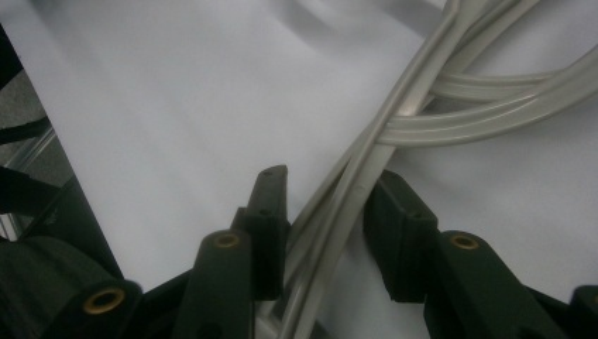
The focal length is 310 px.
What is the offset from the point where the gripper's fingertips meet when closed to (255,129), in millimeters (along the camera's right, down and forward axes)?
(-28, -24, 23)

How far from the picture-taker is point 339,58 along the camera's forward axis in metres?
0.130

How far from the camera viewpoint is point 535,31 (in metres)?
0.108

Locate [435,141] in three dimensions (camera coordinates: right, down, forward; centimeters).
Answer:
(3.4, -0.7, 7.5)

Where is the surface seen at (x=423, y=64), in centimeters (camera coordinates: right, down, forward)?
(3.2, -2.7, 7.9)

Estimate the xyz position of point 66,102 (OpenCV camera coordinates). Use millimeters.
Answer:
(-137, -40, 180)

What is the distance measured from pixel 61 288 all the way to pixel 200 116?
0.655ft

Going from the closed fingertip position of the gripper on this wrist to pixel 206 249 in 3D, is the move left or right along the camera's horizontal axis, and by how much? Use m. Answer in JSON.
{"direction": "left", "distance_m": 0.028}

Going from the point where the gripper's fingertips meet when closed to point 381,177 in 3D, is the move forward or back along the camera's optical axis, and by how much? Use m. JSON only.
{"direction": "back", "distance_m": 0.029}

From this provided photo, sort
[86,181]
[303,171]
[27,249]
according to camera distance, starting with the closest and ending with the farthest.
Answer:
[303,171], [86,181], [27,249]

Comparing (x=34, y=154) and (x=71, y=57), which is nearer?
(x=71, y=57)

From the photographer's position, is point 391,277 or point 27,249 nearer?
point 391,277

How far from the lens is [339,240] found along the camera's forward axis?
0.082 meters

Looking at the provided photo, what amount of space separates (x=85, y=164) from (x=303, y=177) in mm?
124

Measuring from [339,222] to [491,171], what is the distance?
0.060m

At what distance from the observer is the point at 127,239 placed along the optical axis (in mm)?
145

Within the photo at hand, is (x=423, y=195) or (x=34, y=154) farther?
(x=34, y=154)

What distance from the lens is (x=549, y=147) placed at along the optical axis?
99 millimetres

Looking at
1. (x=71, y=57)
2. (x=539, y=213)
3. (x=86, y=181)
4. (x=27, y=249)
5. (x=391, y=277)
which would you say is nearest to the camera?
(x=391, y=277)

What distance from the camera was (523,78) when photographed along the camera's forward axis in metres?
0.081

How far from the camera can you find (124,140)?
0.159 meters

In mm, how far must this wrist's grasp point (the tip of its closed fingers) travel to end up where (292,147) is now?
25

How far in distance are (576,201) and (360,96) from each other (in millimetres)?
78

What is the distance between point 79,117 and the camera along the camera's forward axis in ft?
0.570

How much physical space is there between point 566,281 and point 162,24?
20.6 cm

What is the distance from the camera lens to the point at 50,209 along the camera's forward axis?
1.047ft

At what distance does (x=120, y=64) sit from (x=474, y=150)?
0.182m
